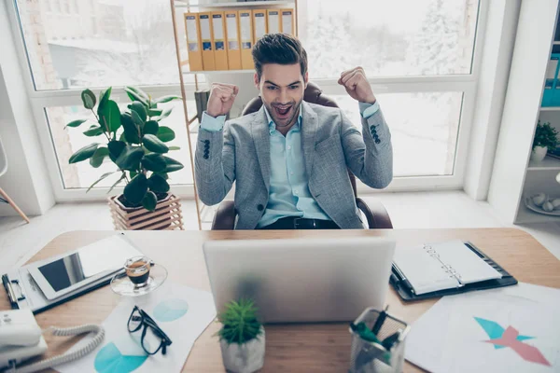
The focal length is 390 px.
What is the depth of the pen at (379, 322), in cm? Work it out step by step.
Edge pixels: (388, 304), (373, 333)
True size parallel to the image plane ≈ 6.1 cm
Size in pixels = √((388 - 373)² + (333 - 304)²) = 33 px
Distance = focal length × true size / size in pixels = 390 × 6.1 / 33 = 72.1 cm
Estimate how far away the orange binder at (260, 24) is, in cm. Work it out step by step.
Edge pixels: (253, 10), (255, 43)
True size parallel to the image plane ≈ 20.3 cm
Size in pixels = √((255 - 253)² + (43 - 10)²) = 33 px
Distance = focal length × true size / size in pixels = 390 × 20.3 / 33 = 239.9 cm
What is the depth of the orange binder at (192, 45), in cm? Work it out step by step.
Edge pixels: (190, 12), (196, 71)
True size parallel to the image plane ≈ 37.3 cm
Size in pixels = √((196 - 190)² + (71 - 12)²) = 59 px
Distance = focal length × true size / size in pixels = 390 × 37.3 / 59 = 246.6 cm
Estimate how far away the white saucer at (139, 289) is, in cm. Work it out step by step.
Edge pixels: (112, 291), (167, 270)
True size parallel to the image plane ≈ 15.2 cm
Size in pixels = √((167 - 112)² + (291 - 270)²) = 59 px
Distance = focal length × true size / size in pixels = 390 × 15.2 / 59 = 100.5 cm
